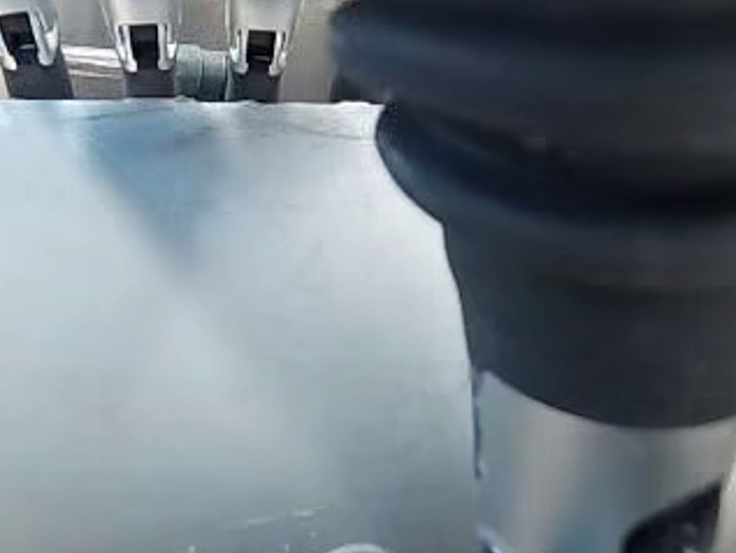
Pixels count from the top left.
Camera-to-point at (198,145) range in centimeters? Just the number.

9.2

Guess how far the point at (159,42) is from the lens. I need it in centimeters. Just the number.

15.5

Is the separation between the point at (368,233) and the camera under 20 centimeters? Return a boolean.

true

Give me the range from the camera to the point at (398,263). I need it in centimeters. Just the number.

9.3

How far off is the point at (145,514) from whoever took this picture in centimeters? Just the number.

8.5

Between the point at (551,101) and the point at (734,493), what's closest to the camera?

point at (551,101)

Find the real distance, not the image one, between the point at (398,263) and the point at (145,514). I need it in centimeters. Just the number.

4.4

